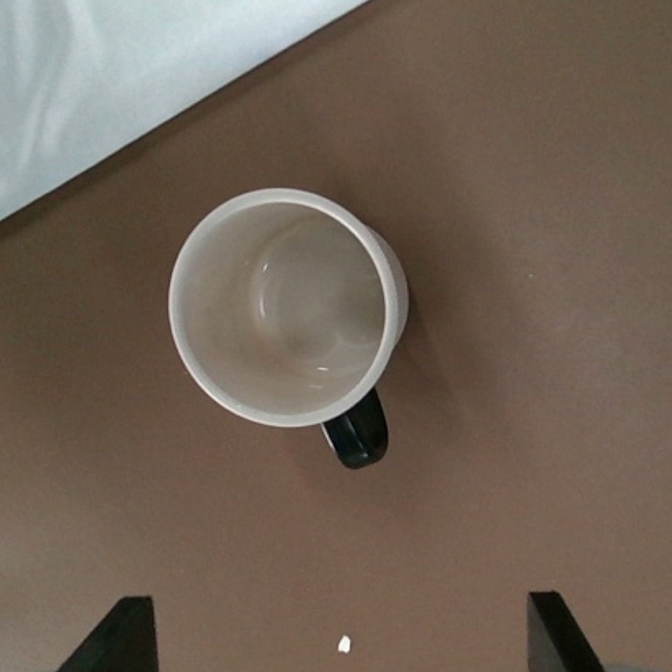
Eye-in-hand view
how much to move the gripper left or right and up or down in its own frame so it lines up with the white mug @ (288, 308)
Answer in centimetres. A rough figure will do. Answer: 4 left and 7 up
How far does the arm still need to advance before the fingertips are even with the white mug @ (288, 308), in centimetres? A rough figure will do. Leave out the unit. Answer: 19
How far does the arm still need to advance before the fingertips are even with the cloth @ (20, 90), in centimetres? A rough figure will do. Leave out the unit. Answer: 20
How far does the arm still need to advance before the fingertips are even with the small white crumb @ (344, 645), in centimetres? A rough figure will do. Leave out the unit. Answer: 19
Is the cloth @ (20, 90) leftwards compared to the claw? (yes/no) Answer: Yes.
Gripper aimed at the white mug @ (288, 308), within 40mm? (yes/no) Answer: No.
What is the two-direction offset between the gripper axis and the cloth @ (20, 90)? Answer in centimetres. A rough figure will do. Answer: 18 left and 19 up
